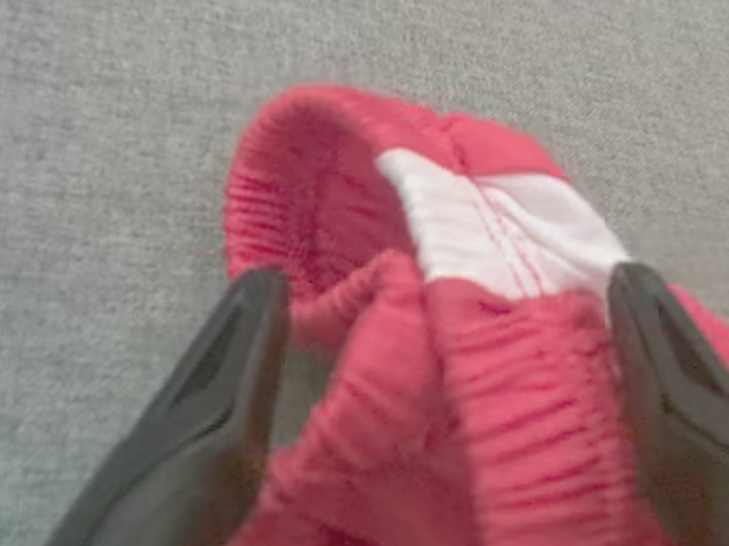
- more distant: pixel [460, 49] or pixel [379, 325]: Pixel [460, 49]
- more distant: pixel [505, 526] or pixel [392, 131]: Pixel [392, 131]
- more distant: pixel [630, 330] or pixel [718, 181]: Pixel [718, 181]
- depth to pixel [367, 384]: 10 cm
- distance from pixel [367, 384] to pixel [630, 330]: 3 cm
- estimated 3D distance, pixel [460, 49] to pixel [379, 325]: 10 cm
